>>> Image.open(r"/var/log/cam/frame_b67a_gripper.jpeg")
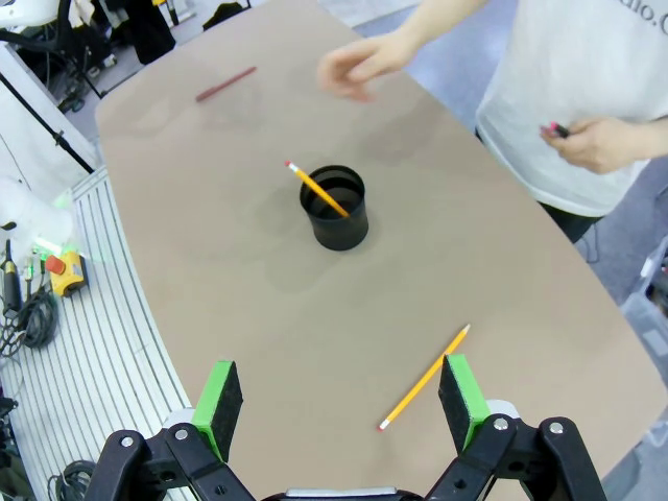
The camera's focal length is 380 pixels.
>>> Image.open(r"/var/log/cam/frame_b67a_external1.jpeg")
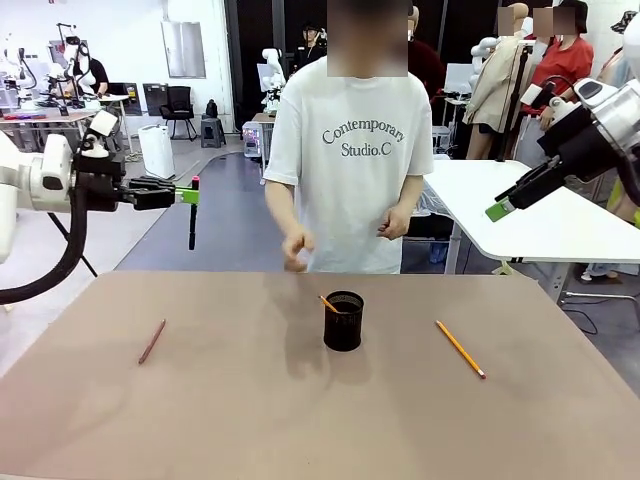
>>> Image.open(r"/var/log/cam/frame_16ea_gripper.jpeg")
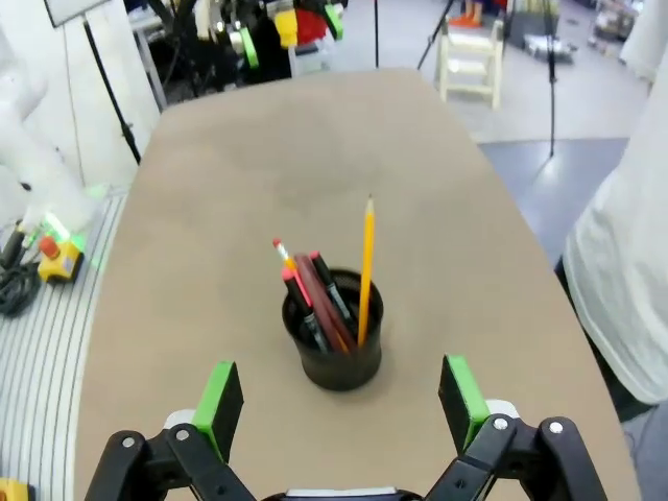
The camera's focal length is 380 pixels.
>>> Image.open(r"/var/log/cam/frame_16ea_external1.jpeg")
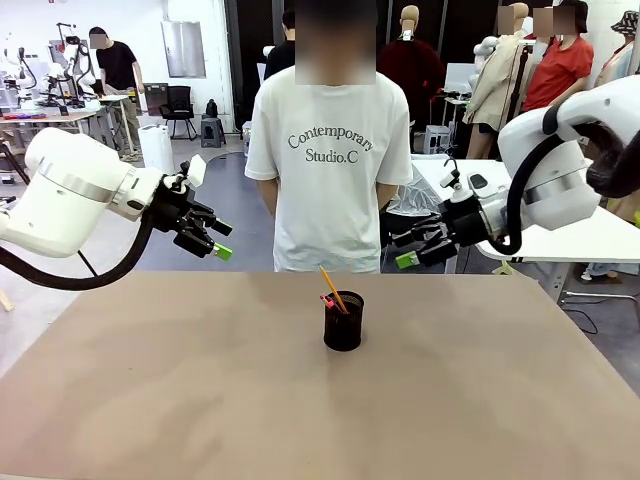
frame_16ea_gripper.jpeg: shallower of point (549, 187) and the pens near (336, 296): pens near (336, 296)
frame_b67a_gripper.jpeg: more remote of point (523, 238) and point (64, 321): point (64, 321)
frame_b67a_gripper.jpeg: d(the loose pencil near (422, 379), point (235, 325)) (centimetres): 27.1
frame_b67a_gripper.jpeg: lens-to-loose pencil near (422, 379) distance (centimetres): 46.2
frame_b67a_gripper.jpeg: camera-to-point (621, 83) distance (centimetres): 37.9
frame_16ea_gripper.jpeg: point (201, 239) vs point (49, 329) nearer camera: point (201, 239)
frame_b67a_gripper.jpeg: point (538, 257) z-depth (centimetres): 50.3
